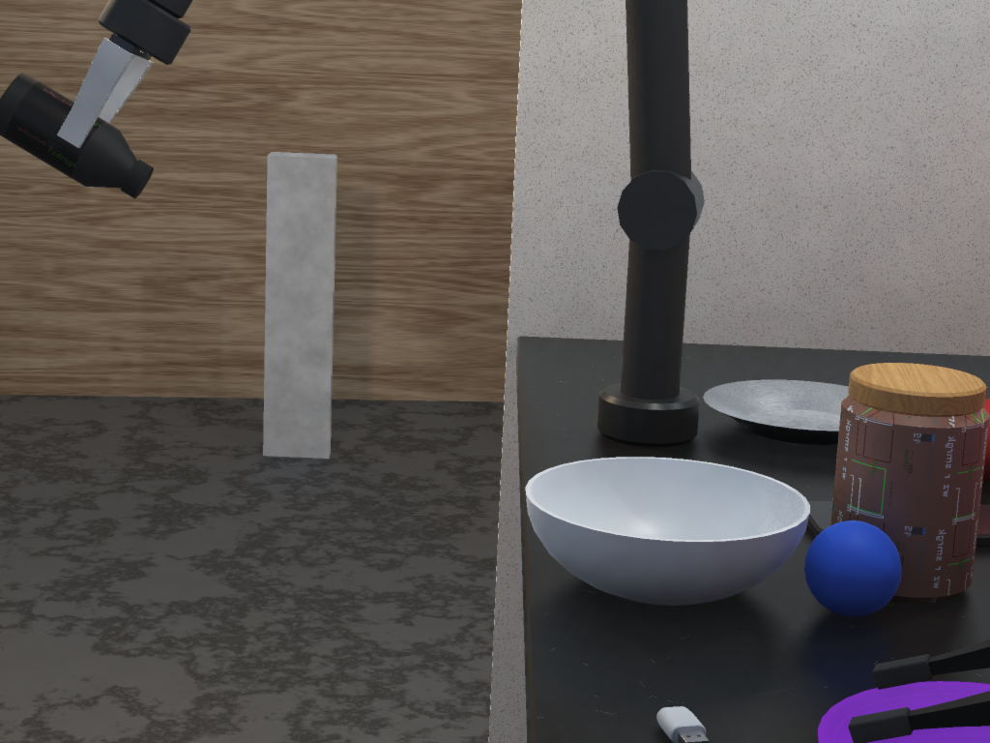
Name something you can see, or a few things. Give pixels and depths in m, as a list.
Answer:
- bottle [41,126]: 1.507 m
- bowl [665,514]: 1.216 m

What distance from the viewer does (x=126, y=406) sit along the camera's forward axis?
411.7cm

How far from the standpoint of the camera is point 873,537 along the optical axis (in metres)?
1.091

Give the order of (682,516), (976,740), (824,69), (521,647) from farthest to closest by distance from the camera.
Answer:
1. (521,647)
2. (824,69)
3. (682,516)
4. (976,740)

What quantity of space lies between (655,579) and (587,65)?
819 mm

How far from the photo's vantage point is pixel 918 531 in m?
1.122

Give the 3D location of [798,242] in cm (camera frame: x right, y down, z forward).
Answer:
(29.5, -12.6, 181.9)

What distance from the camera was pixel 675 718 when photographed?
3.054 feet

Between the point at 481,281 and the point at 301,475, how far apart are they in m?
0.783

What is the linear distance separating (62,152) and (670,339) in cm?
51.3

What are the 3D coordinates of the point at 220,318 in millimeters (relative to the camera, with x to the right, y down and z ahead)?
(-615, -118, 4188)

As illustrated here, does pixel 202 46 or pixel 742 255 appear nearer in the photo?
pixel 742 255

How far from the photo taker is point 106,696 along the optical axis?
102.06 inches

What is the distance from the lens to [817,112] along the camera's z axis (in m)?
1.790

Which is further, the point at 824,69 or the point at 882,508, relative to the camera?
the point at 824,69

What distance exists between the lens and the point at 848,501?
1143 millimetres

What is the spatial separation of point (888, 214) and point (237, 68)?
2.493 m

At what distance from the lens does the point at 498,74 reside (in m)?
4.127
